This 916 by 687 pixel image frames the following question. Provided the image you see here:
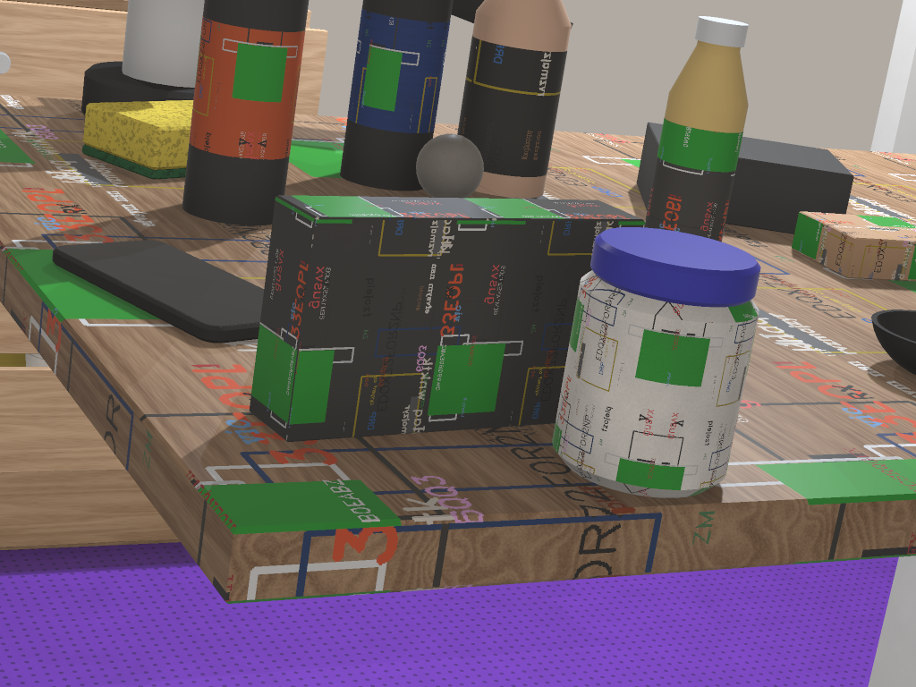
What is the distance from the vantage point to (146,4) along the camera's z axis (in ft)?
4.139

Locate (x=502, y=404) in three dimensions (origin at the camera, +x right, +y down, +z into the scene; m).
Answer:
(0.019, 0.026, 0.773)

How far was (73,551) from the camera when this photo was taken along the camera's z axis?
255.0 centimetres

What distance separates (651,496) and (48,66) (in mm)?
1664

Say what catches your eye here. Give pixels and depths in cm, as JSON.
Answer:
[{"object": "ball", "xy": [449, 166], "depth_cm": 117.8}, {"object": "bottle", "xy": [701, 134], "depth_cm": 106.5}]

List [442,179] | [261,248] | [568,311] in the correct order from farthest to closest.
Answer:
[442,179] > [261,248] > [568,311]

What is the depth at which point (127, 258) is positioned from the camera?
91.9 centimetres

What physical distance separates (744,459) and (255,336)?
0.234 metres

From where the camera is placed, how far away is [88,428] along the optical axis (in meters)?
2.388

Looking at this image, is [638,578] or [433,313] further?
[638,578]

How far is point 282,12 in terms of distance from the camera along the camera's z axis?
3.363 feet

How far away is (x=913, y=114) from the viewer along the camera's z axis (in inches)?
121.73

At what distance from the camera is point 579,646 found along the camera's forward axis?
98.46 inches

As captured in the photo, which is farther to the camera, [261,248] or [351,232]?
[261,248]

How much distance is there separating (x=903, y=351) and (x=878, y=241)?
0.235 meters

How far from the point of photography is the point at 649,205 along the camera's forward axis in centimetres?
109.8

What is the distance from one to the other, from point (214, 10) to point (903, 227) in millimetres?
492

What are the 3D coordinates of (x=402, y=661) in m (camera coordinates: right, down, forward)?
(-0.073, 0.421, 2.377)
